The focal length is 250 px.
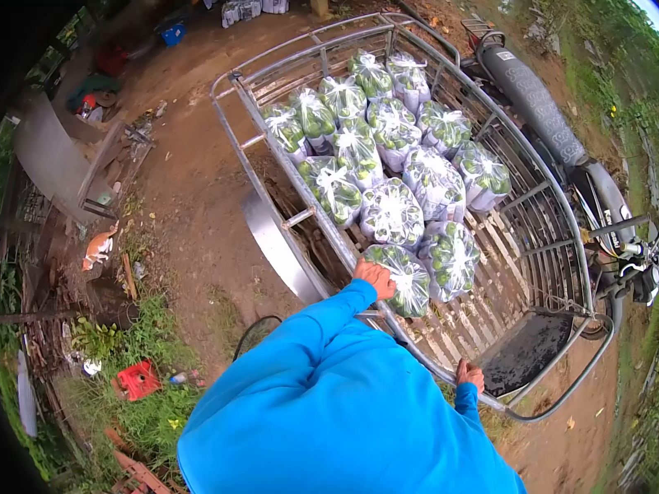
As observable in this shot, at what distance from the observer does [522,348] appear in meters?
0.760

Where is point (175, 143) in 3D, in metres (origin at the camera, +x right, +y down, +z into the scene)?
(-1.231, -0.819, 1.602)

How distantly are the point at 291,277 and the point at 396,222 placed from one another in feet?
1.342

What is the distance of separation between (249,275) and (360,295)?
103.3cm

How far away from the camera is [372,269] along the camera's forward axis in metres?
0.611

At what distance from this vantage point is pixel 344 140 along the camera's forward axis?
2.872ft

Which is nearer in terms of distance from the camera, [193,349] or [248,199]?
[248,199]

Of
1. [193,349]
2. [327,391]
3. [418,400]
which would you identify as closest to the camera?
[327,391]

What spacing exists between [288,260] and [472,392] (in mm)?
694

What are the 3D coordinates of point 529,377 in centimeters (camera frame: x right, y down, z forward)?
(68.6, 45.4, 58.4)

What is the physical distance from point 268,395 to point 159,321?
5.618ft

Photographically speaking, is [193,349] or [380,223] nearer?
[380,223]

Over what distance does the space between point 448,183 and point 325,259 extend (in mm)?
628

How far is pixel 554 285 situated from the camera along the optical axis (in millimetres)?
779

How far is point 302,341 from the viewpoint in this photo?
0.388m

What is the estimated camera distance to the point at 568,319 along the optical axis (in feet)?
2.120

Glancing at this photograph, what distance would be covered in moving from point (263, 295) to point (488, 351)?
48.87 inches

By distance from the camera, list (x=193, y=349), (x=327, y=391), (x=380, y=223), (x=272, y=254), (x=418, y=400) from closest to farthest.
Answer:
(x=327, y=391)
(x=418, y=400)
(x=272, y=254)
(x=380, y=223)
(x=193, y=349)

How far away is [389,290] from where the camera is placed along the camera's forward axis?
61.4cm

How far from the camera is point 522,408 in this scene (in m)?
1.154

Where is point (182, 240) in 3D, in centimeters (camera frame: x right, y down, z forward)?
(-100.7, -5.4, 151.3)

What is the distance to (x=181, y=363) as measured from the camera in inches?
55.54

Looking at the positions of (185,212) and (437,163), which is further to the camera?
(185,212)
